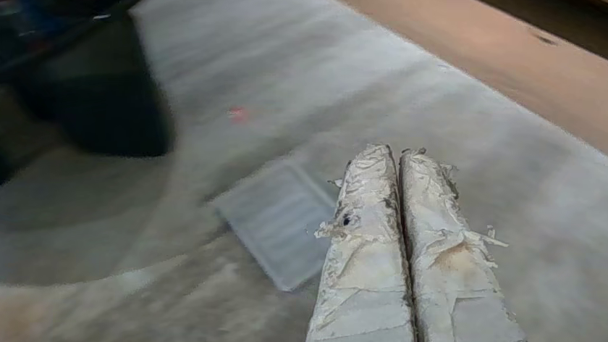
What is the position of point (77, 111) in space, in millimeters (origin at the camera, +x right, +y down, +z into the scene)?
(-464, -121, 1020)

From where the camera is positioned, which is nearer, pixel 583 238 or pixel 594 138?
pixel 583 238

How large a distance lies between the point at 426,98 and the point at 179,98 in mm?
626

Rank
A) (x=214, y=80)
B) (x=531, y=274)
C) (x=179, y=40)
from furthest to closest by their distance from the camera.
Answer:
(x=179, y=40) > (x=214, y=80) > (x=531, y=274)

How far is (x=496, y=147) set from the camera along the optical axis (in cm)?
96.9

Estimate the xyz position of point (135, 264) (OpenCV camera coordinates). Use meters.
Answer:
(-0.311, 0.175, 0.896)

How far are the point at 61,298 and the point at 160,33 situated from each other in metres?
0.889

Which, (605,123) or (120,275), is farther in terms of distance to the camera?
(605,123)

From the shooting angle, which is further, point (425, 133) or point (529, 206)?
point (425, 133)

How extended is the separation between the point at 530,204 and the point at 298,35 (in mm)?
826

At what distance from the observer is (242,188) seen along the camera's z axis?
3.232ft

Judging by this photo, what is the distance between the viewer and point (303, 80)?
1219 millimetres

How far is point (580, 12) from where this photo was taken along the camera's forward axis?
1291mm

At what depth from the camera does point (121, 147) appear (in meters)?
1.082

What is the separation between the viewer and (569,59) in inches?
45.21

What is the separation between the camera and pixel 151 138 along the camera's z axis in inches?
41.15

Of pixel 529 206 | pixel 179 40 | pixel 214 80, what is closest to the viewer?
pixel 529 206

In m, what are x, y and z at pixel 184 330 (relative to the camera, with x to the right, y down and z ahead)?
(-0.197, 0.265, 0.787)

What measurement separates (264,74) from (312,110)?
207mm

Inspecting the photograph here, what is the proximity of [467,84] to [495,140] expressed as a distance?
0.207 m

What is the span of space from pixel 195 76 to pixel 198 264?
60.7 centimetres

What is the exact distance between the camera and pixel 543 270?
2.477 ft

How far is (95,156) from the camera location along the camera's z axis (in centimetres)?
112.3
